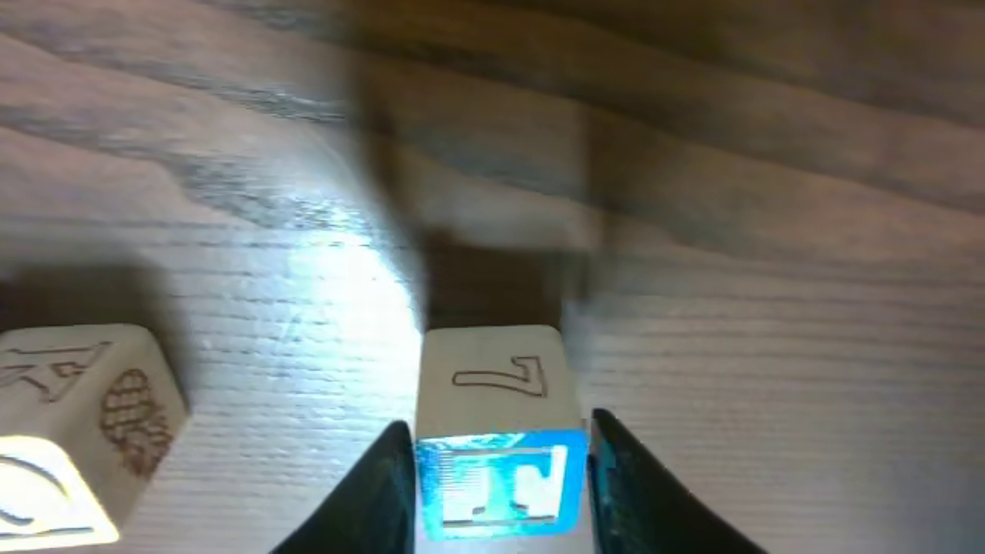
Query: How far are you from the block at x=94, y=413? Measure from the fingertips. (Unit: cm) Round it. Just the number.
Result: 7
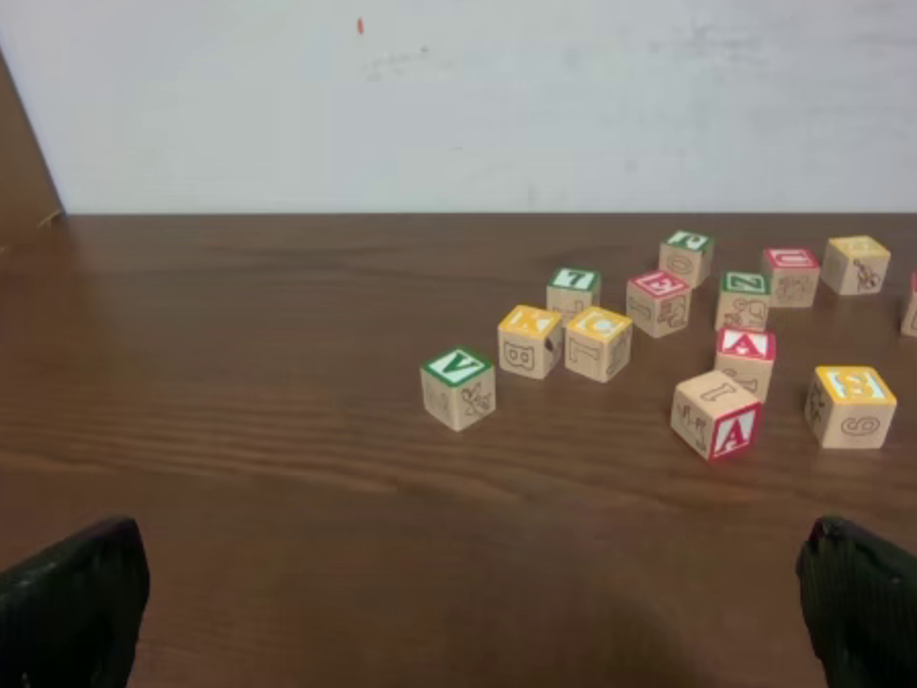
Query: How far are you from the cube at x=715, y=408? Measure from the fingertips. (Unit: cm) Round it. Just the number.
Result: 26
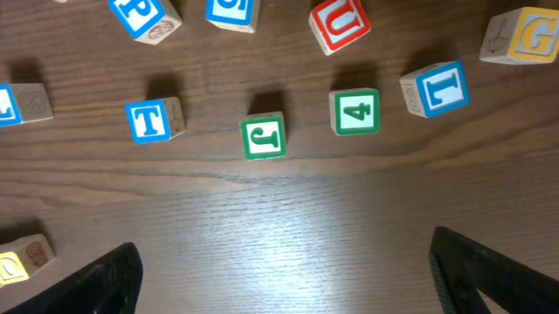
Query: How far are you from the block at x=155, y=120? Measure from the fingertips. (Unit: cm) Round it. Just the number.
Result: 16
